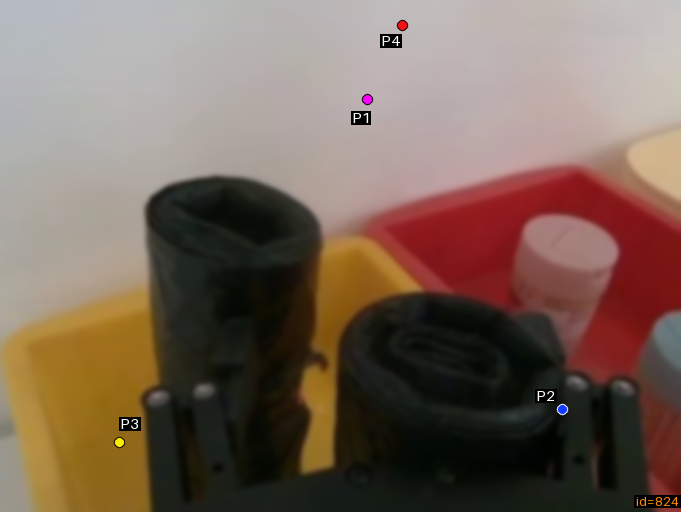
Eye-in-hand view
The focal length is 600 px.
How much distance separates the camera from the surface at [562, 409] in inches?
5.5
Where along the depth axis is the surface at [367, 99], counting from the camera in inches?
12.0
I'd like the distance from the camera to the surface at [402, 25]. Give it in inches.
11.6
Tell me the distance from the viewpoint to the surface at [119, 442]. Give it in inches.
11.3
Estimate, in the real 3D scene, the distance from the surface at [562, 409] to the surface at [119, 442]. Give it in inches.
8.7
